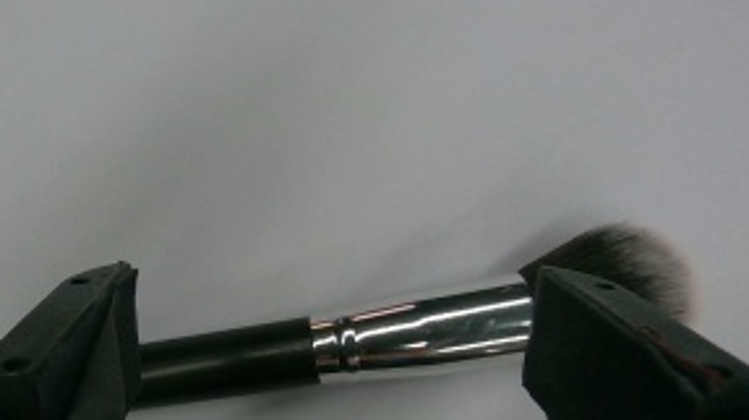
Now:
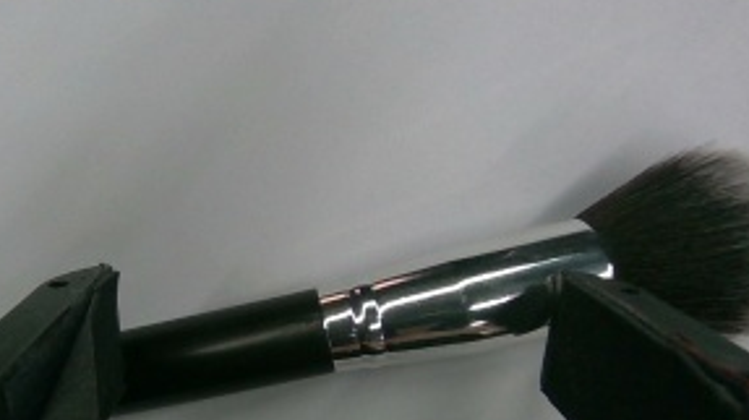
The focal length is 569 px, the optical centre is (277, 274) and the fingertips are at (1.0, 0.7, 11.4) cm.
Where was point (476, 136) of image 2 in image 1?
[445, 198]
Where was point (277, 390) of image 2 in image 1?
[273, 397]
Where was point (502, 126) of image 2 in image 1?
[466, 191]
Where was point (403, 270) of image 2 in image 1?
[379, 306]
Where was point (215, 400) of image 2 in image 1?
[219, 403]
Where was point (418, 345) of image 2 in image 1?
[388, 366]
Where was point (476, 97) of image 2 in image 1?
[445, 166]
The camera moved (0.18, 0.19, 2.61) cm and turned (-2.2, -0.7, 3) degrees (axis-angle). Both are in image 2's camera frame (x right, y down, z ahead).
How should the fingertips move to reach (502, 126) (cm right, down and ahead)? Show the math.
In image 1: (466, 191)
Lens distortion: small
Corrected for the turn = (466, 191) rotated by (2.2, 0.7, -3) degrees = (470, 158)
Parallax in x = 470 − 502 = -32 px
Pixels from centre = 470 − 277 = 193 px
Depth = (focal length × move right − pixels from centre × move ahead) ÷ parallax = (569 × 0.18 − 193 × 2.61) ÷ (-32) = (102.42 − 503.73) ÷ (-32) = -401.31 ÷ (-32) = 12.5 cm
Right of the camera = (x − centre x) × depth ÷ focal length = (502 − 277) × 12.5 ÷ 569 = 4.9 cm
Down from the camera = (y − centre y) × depth ÷ focal length = (126 − 274) × 12.5 ÷ 569 = -3.3 cm
From the fingertips = (right, down, depth) − fingertips = (4.9, -3.3, 12.5) − (1.0, 0.7, 11.4) = (3.9, -4.0, 1.1) cm
Between the fingers? no
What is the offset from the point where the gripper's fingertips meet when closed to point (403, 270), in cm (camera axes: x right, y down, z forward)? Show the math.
In image 1: (379, 306)
Lens distortion: small
Corrected for the turn = (379, 306) rotated by (2.2, 0.7, -3) degrees = (387, 279)
Parallax in x = 387 − 403 = -16 px
Pixels from centre = 387 − 277 = 110 px
Depth = (focal length × move right − pixels from centre × move ahead) ÷ parallax = (569 × 0.18 − 110 × 2.61) ÷ (-16) = (102.42 − 287.1) ÷ (-16) = -184.68 ÷ (-16) = 11.5 cm
Right of the camera = (x − centre x) × depth ÷ focal length = (403 − 277) × 11.5 ÷ 569 = 2.5 cm
Down from the camera = (y − centre y) × depth ÷ focal length = (270 − 274) × 11.5 ÷ 569 = -0.1 cm
From the fingertips = (right, down, depth) − fingertips = (2.5, -0.1, 11.5) − (1.0, 0.7, 11.4) = (1.5, -0.8, 0.1) cm
Between the fingers? yes
